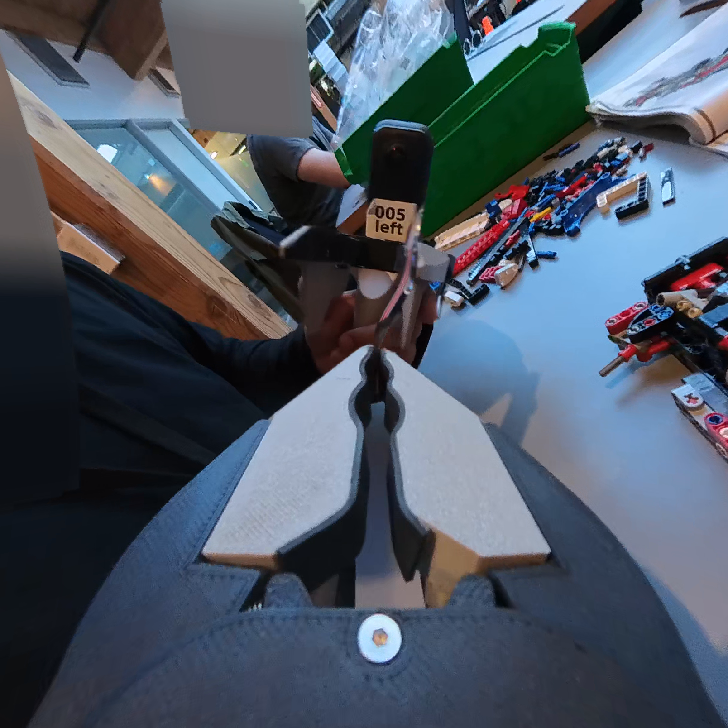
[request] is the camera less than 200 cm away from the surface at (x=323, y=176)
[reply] Yes.
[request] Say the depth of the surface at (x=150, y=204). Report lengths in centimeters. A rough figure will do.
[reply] 99 cm.
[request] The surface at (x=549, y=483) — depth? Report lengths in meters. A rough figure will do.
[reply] 0.08 m.
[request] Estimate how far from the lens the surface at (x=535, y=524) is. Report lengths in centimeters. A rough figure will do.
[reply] 7 cm.
